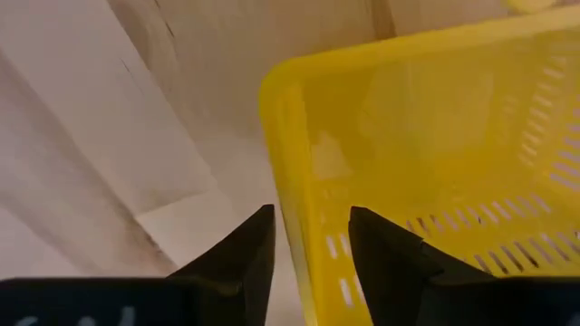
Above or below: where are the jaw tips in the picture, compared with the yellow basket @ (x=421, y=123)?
below
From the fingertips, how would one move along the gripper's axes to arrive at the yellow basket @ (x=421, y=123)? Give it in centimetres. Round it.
right: 5 cm, then up: 3 cm, then forward: 3 cm
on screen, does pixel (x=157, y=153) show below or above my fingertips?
above
